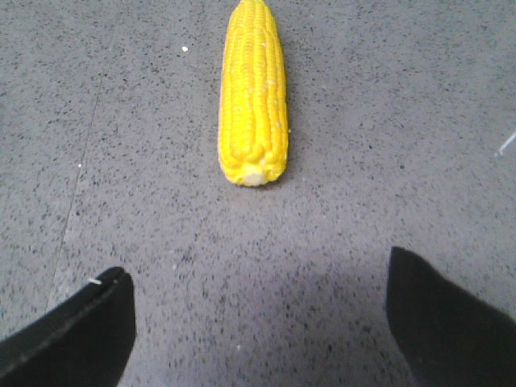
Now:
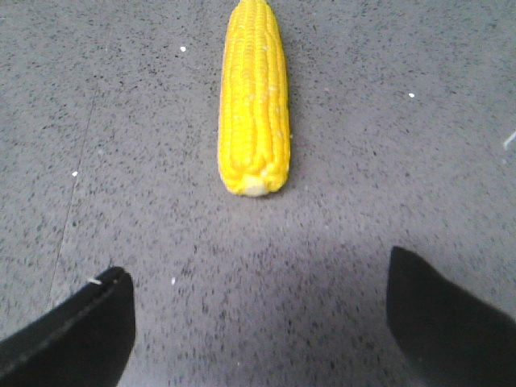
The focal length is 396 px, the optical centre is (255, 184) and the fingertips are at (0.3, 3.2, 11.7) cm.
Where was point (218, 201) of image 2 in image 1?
[218, 191]
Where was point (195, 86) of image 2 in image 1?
[196, 84]
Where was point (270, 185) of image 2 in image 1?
[269, 173]
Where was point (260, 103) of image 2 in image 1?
[259, 95]
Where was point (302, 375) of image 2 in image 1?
[300, 357]
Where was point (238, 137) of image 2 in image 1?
[237, 127]
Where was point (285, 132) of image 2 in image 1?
[283, 123]
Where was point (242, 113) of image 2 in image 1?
[241, 104]
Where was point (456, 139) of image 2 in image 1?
[449, 134]
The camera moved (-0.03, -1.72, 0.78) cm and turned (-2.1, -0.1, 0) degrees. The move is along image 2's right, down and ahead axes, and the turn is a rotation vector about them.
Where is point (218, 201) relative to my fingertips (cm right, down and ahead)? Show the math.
Match in image 1: (218, 191)
Lens distortion: small
Without the rotation = (218, 191) rotated by (2.1, 0.1, 0) degrees = (219, 176)
Shift in y = 176 - 201 = -25 px
Pixels from centre = 176 - 184 = -8 px
Depth = (focal length * move down - pixels from centre * move ahead) / shift = (396 * (-1.72) - (-8) * 0.78) / (-25) = (-681.12 - (-6.24)) / (-25) = -674.88 / (-25) = 27.0 cm
Right of the camera = (x - centre x) * depth / focal length = (218 - 255) * 27.0 / 396 = -2.5 cm
Down from the camera = (y - centre y) * depth / focal length = (201 - 184) * 27.0 / 396 = 1.2 cm
Offset = (right, down, depth) - fingertips = (-2.5, 1.2, 27.0) - (0.3, 3.2, 11.7) = (-2.8, -2.0, 15.3) cm
Between the fingers? no
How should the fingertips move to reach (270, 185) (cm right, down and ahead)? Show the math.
Match in image 1: (269, 173)
Lens distortion: small
Without the rotation = (269, 173) rotated by (2.1, 0.1, 0) degrees = (270, 158)
Shift in y = 158 - 185 = -27 px
Pixels from centre = 158 - 184 = -26 px
Depth = (focal length * move down - pixels from centre * move ahead) / shift = (396 * (-1.72) - (-26) * 0.78) / (-27) = (-681.12 - (-20.28)) / (-27) = -660.84 / (-27) = 24.5 cm
Right of the camera = (x - centre x) * depth / focal length = (270 - 255) * 24.5 / 396 = 0.9 cm
Down from the camera = (y - centre y) * depth / focal length = (185 - 184) * 24.5 / 396 = 0.1 cm
Offset = (right, down, depth) - fingertips = (0.9, 0.1, 24.5) - (0.3, 3.2, 11.7) = (0.6, -3.1, 12.8) cm
Between the fingers? no
